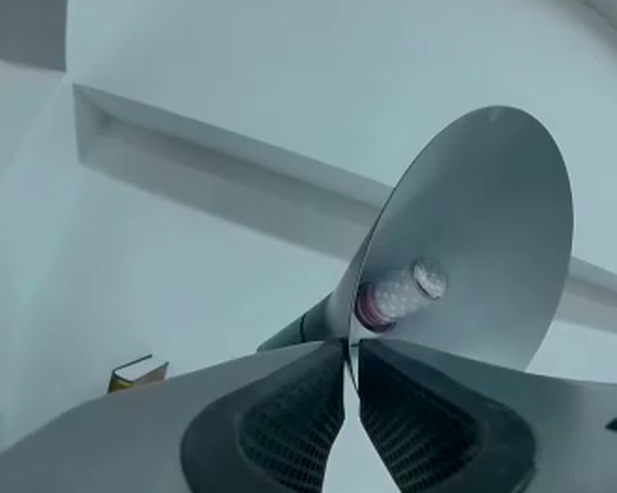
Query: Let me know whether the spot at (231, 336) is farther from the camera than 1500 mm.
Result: no
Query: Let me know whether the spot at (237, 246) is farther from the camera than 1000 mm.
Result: no
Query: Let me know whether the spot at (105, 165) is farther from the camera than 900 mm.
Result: no
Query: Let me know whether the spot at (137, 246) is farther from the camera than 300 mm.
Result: yes
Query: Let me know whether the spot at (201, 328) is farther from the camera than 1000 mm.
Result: no
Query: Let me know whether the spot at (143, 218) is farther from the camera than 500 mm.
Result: yes
